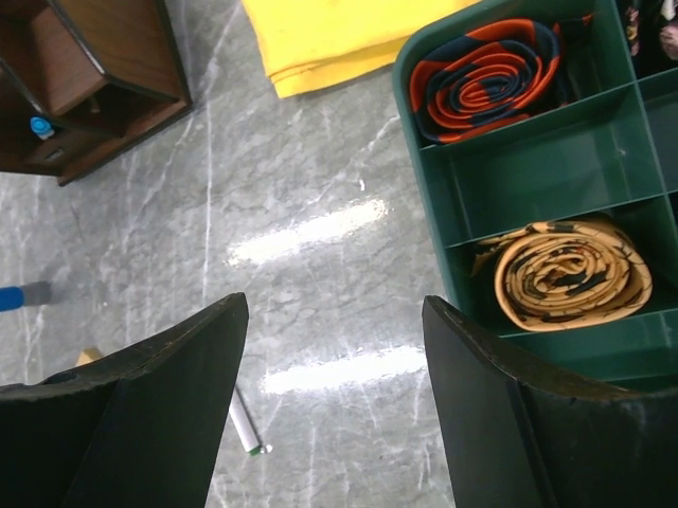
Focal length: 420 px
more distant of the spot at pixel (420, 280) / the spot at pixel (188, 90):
the spot at pixel (188, 90)
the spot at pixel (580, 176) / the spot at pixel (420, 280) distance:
0.134 m
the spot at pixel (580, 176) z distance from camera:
0.279 m
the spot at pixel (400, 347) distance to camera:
0.340 m
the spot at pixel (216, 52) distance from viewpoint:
0.384 m
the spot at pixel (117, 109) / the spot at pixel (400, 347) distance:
0.348 m
